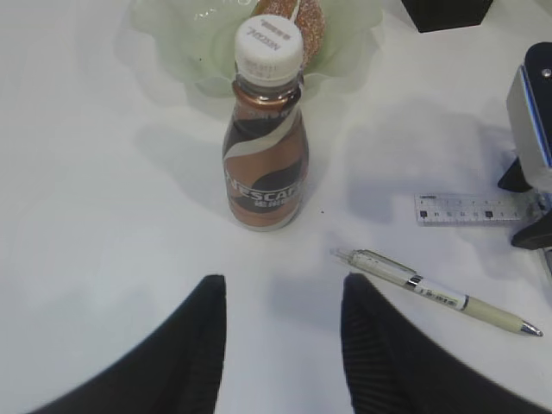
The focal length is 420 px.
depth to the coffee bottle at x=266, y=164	24.9 centimetres
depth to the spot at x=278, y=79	20.1 centimetres
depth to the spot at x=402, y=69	42.0 centimetres
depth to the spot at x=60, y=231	32.3 centimetres
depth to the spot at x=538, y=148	23.1 centimetres
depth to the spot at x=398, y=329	8.8 centimetres
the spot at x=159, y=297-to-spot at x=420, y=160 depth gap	6.6 centimetres
